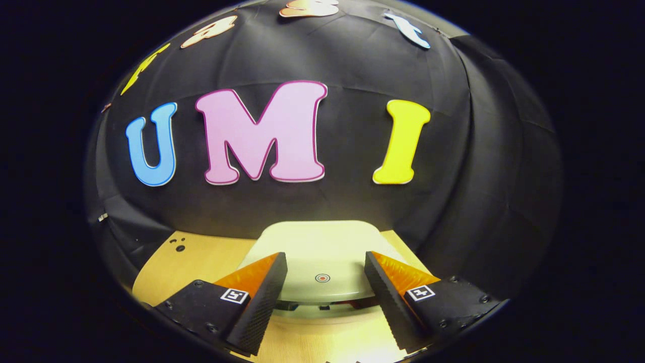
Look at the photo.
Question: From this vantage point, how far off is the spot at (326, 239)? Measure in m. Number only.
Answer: 0.234

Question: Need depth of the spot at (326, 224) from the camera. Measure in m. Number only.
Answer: 0.284

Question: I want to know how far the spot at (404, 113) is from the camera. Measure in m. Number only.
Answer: 0.357

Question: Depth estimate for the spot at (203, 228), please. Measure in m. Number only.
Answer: 0.532

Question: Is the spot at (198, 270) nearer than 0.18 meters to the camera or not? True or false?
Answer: False.

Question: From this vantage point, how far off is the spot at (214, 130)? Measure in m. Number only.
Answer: 0.324

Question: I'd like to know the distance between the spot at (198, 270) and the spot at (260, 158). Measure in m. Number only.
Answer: 0.530

